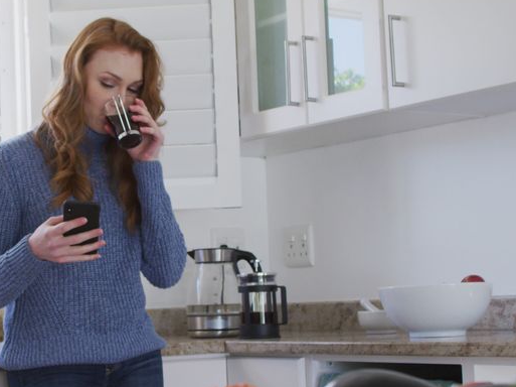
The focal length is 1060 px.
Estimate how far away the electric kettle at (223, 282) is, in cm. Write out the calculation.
Edges: (224, 244), (224, 337)
True size ≈ 27.1 cm
Size in the image = 337 - 244 = 93 px
Distance = focal length · true size / size in the image = 1060 · 27.1 / 93 = 308.9 cm
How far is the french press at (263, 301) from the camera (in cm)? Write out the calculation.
Edges: (262, 271), (262, 339)
True size ≈ 18.2 cm
Size in the image = 339 - 271 = 68 px
Distance = focal length · true size / size in the image = 1060 · 18.2 / 68 = 283.7 cm
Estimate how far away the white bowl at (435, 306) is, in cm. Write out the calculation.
Edges: (381, 304), (492, 297)
True size ≈ 25.1 cm
Size in the image = √((492 - 381)² + (304 - 297)²) = 111 px
Distance = focal length · true size / size in the image = 1060 · 25.1 / 111 = 239.7 cm
